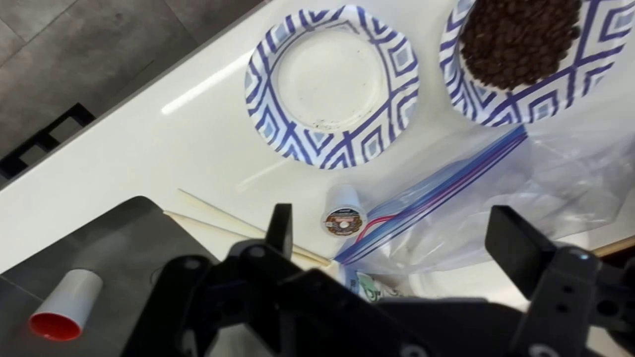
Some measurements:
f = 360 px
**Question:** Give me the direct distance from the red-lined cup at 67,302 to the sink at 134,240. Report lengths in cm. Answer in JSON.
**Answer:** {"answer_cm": 16.5}

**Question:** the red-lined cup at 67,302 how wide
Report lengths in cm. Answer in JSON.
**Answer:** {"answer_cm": 9.0}

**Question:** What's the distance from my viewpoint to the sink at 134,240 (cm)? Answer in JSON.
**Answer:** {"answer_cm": 71.1}

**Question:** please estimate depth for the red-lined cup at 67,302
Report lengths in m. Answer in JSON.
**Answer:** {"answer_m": 0.691}

